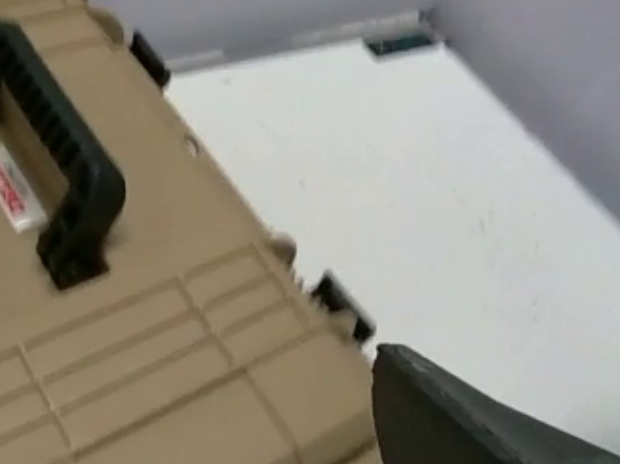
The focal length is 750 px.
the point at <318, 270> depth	69.3 cm
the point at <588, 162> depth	94.9 cm
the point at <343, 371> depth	36.4 cm
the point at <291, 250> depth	40.4 cm
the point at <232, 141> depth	76.4 cm
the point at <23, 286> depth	34.8 cm
